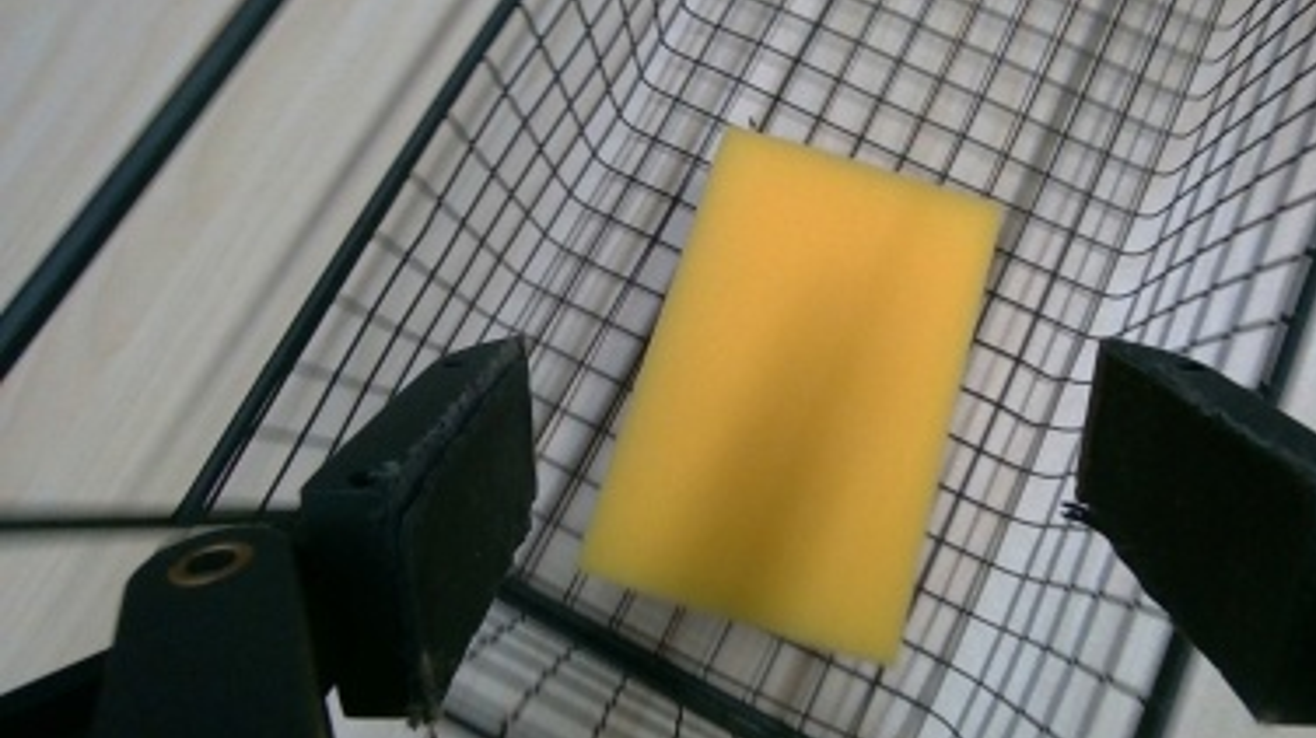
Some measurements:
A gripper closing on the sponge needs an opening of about 0.065 metres.
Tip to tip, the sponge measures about 0.100 metres.
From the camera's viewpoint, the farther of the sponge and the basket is the basket.
